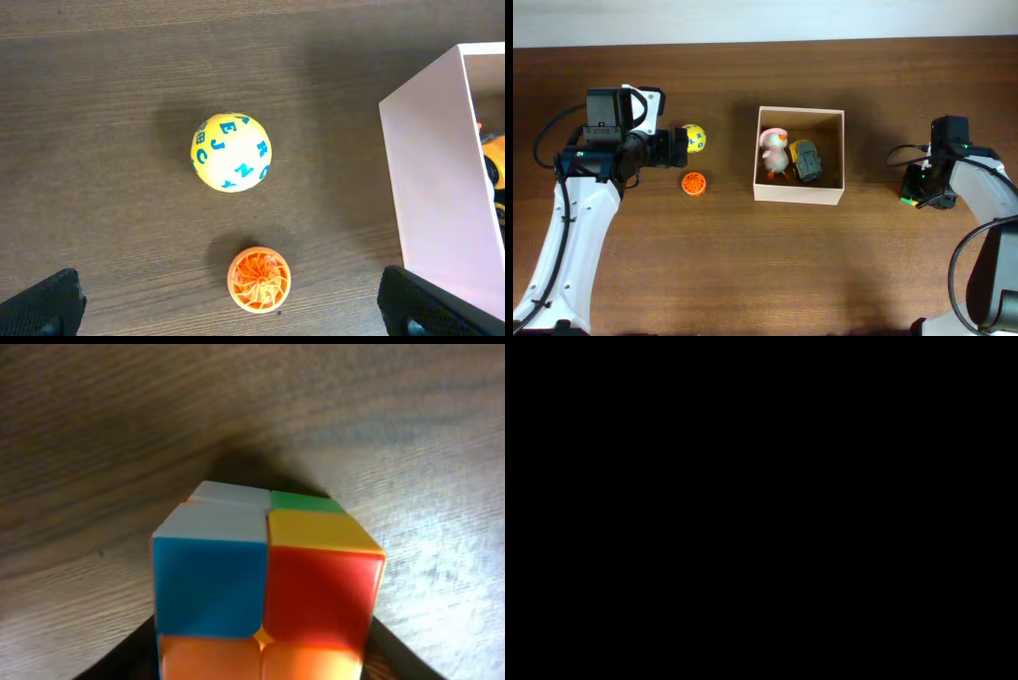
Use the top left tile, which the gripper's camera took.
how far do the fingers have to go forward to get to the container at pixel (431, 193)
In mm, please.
146 mm
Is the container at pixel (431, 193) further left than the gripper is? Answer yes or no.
No
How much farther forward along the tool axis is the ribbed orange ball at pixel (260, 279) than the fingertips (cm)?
11.7 cm
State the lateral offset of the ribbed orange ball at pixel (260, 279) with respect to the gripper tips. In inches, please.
Right: 0.8 in
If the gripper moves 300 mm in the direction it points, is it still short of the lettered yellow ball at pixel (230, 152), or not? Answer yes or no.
No
